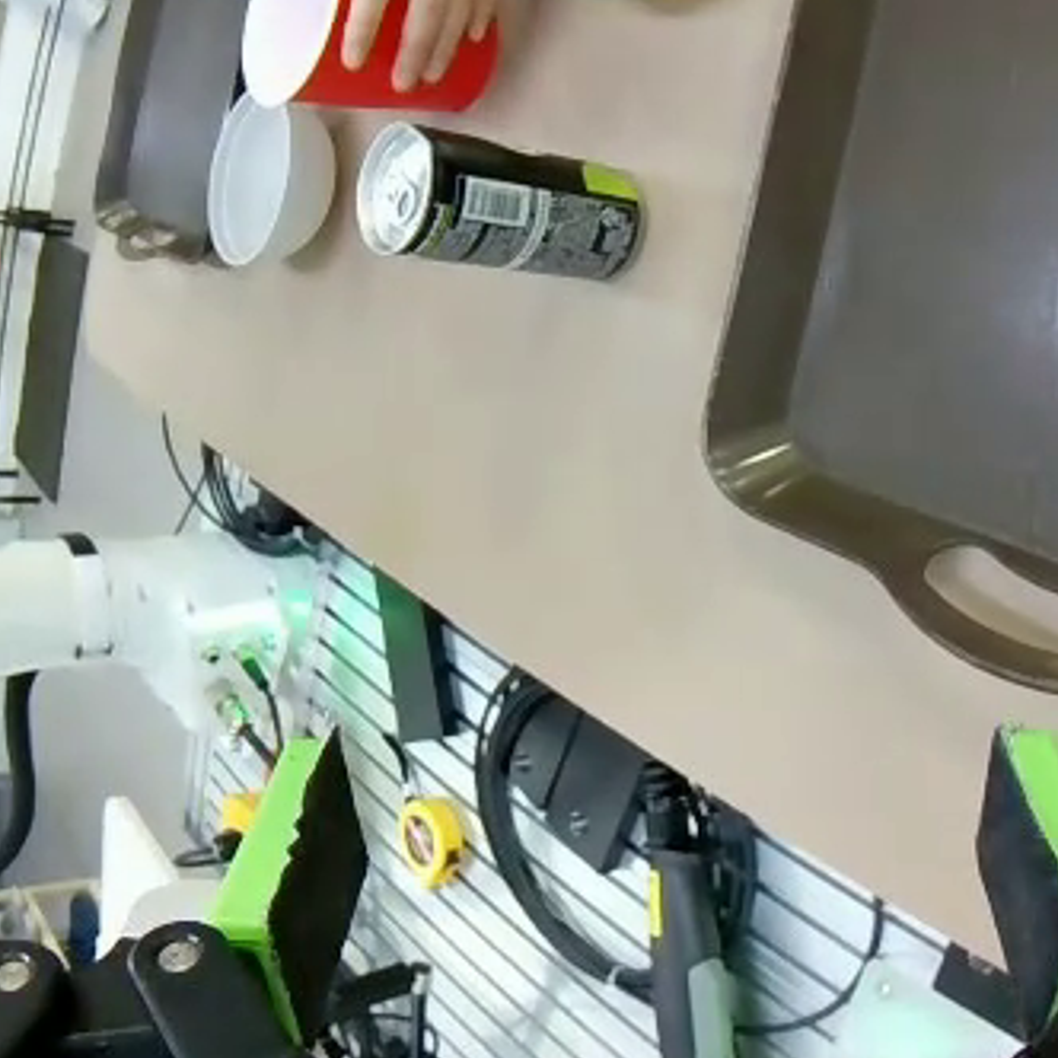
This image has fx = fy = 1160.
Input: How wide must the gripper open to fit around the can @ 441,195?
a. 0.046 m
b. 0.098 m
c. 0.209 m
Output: a
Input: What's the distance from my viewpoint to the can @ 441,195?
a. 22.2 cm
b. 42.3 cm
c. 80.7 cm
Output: b
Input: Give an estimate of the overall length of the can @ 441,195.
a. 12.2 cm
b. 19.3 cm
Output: a
